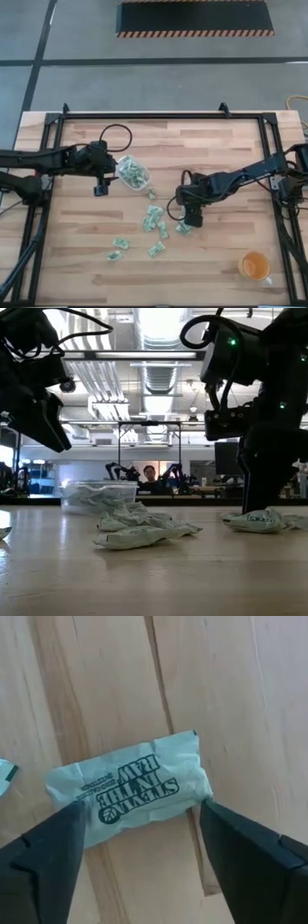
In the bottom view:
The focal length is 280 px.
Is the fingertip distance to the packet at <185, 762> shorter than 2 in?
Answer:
Yes.
